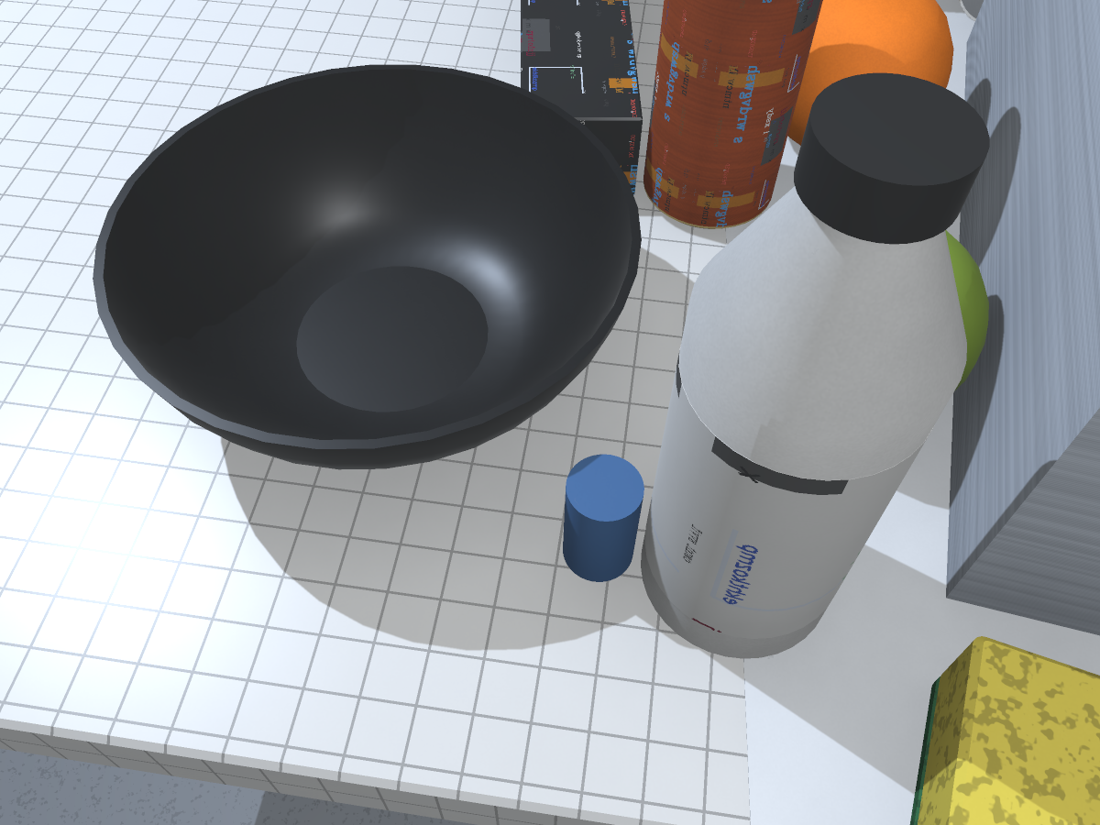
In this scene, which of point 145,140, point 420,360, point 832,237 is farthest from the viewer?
point 145,140

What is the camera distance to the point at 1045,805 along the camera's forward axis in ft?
0.740

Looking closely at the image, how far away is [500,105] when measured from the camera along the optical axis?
0.351 metres

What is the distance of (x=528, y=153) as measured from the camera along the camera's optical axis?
35.4 cm

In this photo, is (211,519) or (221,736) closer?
(221,736)

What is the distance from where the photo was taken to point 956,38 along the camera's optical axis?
1.526ft

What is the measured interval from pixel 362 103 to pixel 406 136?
2.0 cm

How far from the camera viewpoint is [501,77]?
44.4 centimetres

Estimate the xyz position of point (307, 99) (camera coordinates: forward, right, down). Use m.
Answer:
(0.352, -0.089, -0.114)

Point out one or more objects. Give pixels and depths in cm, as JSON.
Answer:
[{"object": "cylinder", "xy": [601, 517], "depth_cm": 26.6}]

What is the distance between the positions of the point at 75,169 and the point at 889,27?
330mm

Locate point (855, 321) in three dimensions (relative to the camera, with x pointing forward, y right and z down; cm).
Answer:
(17.7, 5.6, -1.7)

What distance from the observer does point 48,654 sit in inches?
11.04

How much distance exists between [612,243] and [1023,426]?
0.450ft

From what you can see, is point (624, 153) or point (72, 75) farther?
point (72, 75)

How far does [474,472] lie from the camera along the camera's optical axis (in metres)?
0.319

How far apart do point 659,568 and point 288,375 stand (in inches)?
5.84

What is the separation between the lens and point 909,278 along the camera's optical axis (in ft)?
0.571
